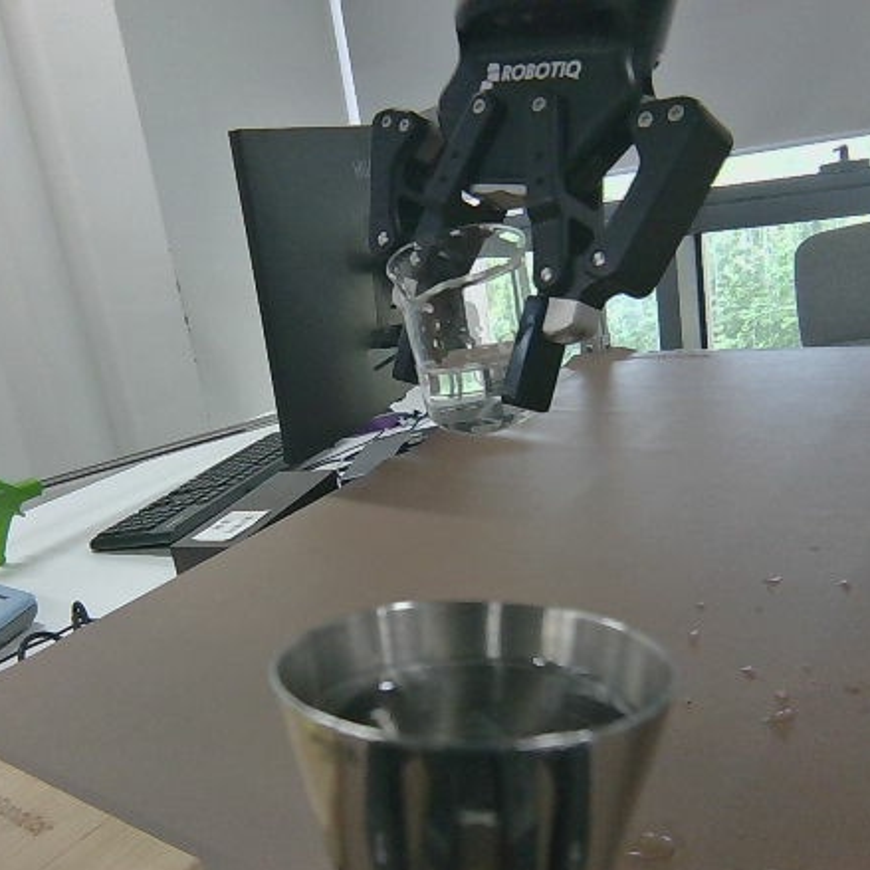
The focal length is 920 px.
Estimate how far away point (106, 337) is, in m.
2.482
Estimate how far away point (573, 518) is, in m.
0.745
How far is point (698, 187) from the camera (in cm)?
27.6
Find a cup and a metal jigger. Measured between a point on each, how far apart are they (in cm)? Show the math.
Cup: pixel (458, 282), depth ≈ 29.7 cm
Metal jigger: pixel (476, 837), depth ≈ 15.6 cm
Difference across the image ≈ 12.4 cm
Depth difference = 29.7 − 15.6 = 14.1 cm
Distance = √(difference across the image² + depth difference²) = √(12.4² + 14.1²) = 18.8 cm
